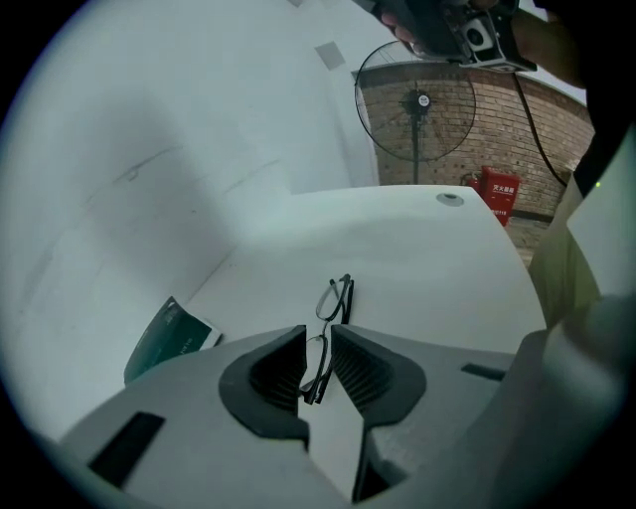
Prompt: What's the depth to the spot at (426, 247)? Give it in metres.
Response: Estimated at 0.202 metres.

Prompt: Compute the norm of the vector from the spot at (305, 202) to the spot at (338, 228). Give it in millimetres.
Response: I get 207 millimetres.

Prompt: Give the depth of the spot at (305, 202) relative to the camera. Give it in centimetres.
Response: It's about 46.2 centimetres away.

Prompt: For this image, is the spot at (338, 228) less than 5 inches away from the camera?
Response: No

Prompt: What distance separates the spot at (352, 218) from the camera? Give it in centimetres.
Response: It's roughly 31.8 centimetres from the lens.

